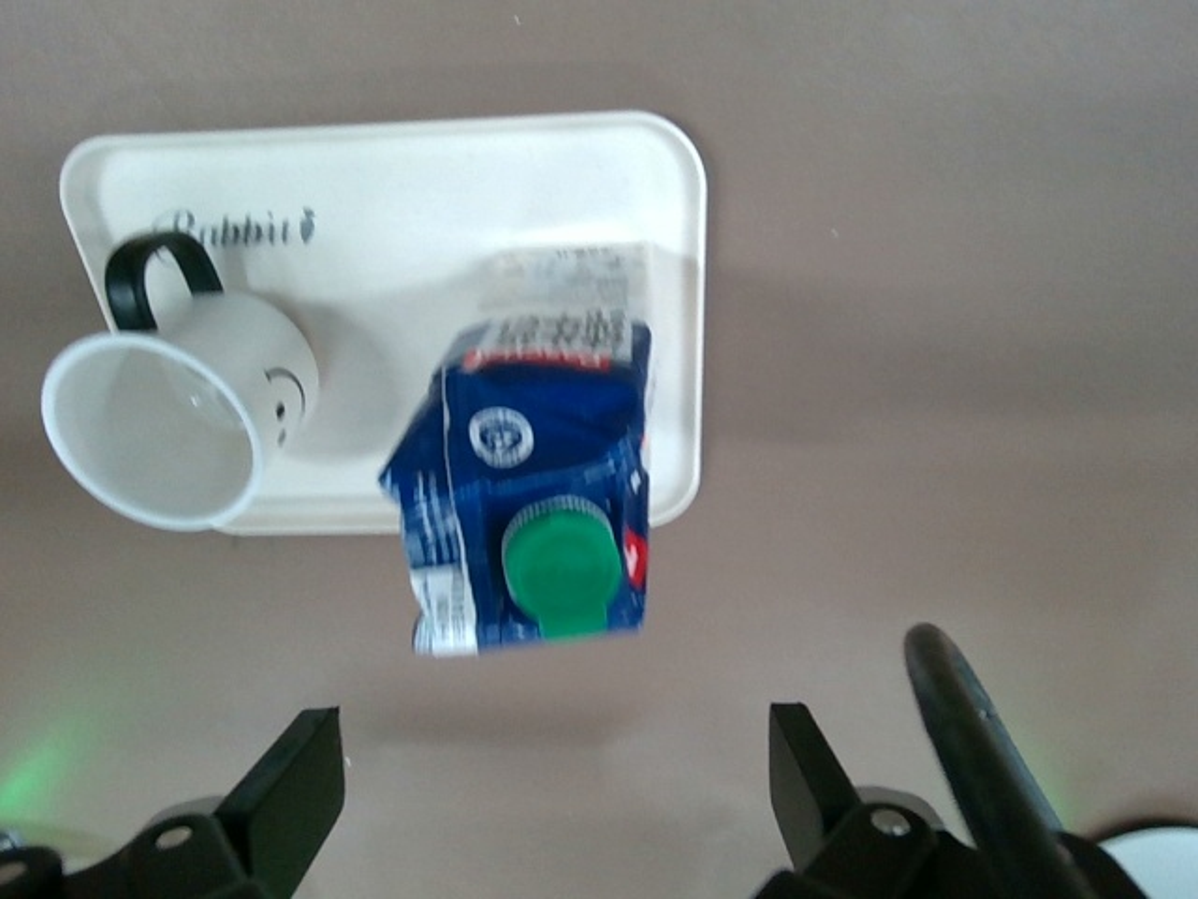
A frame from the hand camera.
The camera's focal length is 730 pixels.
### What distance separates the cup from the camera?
about 14.1 inches

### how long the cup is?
about 4.6 inches

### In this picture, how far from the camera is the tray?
about 13.9 inches

